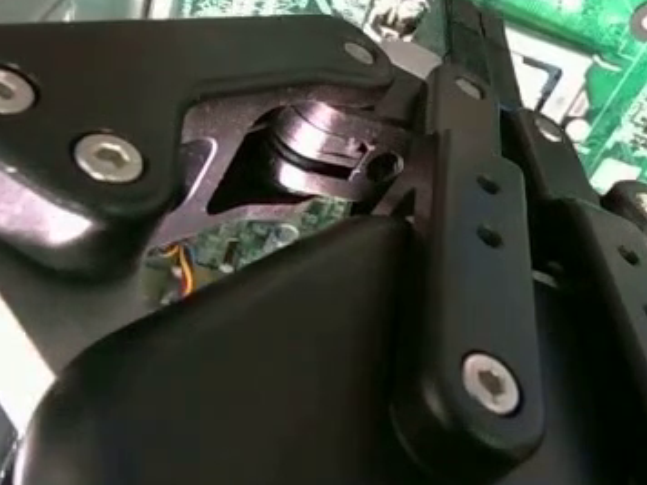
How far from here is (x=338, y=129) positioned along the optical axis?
11.8cm

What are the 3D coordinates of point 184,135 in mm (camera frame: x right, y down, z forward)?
(-18, -14, 96)

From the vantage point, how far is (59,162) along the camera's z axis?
0.07m

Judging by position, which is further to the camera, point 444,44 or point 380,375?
point 444,44

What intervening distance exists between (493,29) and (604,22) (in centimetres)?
5.7

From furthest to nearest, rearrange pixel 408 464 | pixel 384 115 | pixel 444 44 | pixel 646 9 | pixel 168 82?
pixel 646 9
pixel 444 44
pixel 384 115
pixel 168 82
pixel 408 464

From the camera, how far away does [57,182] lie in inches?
2.85

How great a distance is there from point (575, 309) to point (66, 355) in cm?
6.4

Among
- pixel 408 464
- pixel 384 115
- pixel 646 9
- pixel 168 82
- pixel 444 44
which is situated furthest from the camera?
pixel 646 9

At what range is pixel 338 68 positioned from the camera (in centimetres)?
11.3

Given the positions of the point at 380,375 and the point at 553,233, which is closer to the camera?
the point at 380,375

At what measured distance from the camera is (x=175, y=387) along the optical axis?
65 millimetres

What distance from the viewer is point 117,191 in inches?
2.95

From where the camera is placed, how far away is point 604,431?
0.08 m

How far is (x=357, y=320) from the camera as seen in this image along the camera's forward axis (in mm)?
80

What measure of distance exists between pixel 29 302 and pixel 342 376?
0.103 feet

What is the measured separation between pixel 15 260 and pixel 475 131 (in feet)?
0.23

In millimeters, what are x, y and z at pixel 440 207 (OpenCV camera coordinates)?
(15, -4, 90)

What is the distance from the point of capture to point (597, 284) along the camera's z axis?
3.67 inches

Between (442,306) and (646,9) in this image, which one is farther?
(646,9)

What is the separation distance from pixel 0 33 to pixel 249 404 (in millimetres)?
52

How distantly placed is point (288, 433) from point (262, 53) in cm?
6.0

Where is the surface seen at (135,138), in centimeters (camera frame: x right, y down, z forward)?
(-2.1, -1.2, 8.1)
